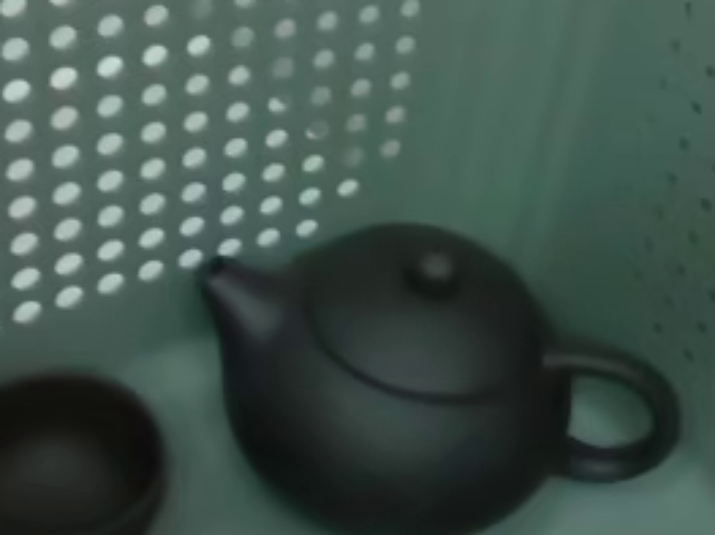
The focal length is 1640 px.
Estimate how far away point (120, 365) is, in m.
0.398
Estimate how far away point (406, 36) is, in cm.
38.1
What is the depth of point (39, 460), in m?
0.371
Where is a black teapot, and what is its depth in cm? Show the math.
Location: (400, 373)
Endpoints: (233, 418), (593, 346)
Size in pixels = sqrt((593 - 233)^2 + (418 - 346)^2) = 367 px
True size ≈ 8.7 cm
Depth = focal length * true size / size in pixels = 1640 * 8.7 / 367 = 38.9 cm
